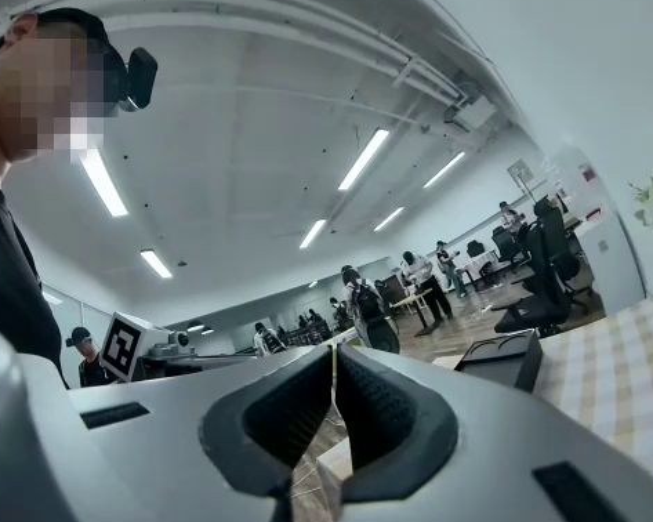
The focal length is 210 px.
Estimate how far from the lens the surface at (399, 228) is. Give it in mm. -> The surface at (399, 228) sits about 6255mm away.
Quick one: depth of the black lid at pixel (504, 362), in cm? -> Depth: 39.6cm.
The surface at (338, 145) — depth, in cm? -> 334.0cm.
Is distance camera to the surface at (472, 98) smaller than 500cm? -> yep
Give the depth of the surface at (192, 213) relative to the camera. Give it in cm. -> Roughly 353.4cm from the viewpoint.
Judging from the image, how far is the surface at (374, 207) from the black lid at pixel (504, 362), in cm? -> Roughly 589.7cm in a straight line.
